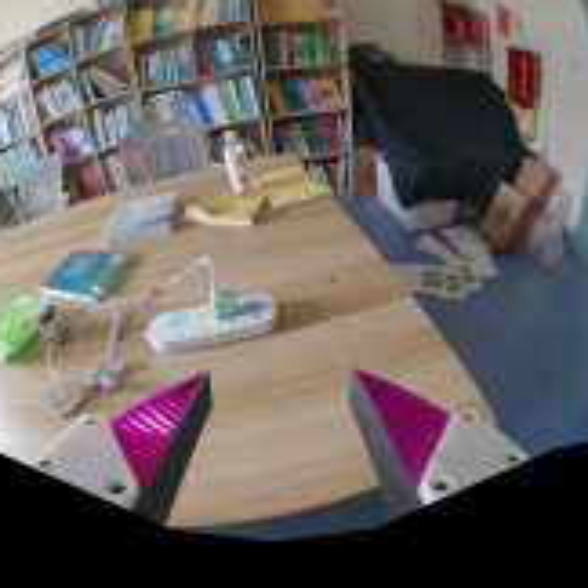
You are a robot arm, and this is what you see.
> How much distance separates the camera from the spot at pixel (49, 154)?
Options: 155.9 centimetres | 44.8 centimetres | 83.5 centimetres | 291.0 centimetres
155.9 centimetres
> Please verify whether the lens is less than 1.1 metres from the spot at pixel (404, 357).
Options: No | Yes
Yes
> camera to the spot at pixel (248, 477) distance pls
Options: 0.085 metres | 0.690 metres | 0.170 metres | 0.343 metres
0.343 metres
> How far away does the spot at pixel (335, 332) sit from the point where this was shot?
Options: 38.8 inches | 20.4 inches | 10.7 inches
20.4 inches
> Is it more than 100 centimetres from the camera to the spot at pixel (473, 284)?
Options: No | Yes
Yes
